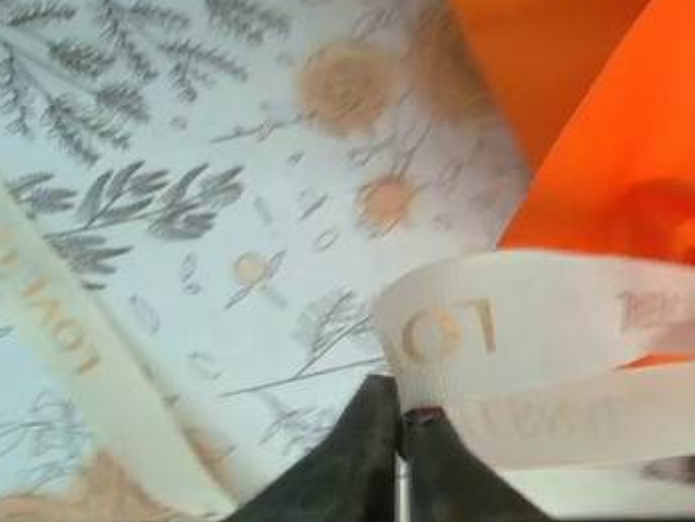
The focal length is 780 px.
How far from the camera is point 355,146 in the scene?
0.251m

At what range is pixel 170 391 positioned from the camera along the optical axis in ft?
0.814

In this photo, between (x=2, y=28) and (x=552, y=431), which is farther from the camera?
(x=2, y=28)

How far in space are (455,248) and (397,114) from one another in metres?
0.048

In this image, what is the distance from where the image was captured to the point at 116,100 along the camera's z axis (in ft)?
0.769

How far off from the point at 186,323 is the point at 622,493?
0.552 feet

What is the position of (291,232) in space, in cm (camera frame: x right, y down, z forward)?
(-1.7, -0.9, 25.0)

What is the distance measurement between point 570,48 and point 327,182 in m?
0.085

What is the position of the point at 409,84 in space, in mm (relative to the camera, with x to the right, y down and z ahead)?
(20, -56, 253)

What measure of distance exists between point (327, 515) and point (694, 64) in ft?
0.541

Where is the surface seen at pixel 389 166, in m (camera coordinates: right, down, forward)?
(0.014, -0.030, 0.255)

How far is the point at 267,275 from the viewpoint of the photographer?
0.821 ft

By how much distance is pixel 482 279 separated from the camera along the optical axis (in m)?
0.146

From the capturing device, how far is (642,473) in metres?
0.279

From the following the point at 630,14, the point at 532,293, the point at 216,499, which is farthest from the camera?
the point at 216,499

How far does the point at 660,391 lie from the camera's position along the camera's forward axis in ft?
0.639

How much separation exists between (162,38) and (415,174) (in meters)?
0.088

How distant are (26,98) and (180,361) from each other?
0.292 ft

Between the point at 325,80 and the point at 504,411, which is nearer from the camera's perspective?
the point at 504,411

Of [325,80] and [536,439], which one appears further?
[325,80]

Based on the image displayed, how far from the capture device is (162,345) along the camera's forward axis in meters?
0.246

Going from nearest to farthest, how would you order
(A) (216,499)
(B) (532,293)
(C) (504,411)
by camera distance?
1. (B) (532,293)
2. (C) (504,411)
3. (A) (216,499)

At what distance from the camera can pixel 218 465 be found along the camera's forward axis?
25.4 centimetres
